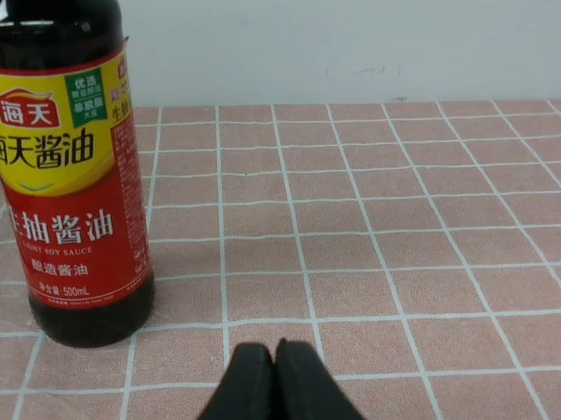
Operator: What distance separates the point at (434, 0) from the camera?
Robot: 22.1 inches
Operator: Please report the distance between the lens and the point at (434, 320).
Robot: 15.0 inches
Operator: How far does the camera sit from the point at (31, 348)?
Robot: 13.5 inches
Operator: Relative to the camera, is the point at (413, 240) nearer than the point at (325, 106)?
Robot: yes
